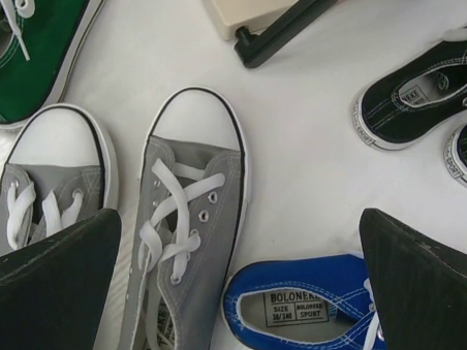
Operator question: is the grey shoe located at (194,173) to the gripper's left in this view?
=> yes
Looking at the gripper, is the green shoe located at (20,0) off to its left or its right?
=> left
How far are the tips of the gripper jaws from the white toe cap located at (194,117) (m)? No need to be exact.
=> 0.18
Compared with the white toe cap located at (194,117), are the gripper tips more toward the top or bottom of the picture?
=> bottom
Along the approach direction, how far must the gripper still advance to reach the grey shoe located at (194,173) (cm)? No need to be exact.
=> 11
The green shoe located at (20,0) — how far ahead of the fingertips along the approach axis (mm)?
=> 188
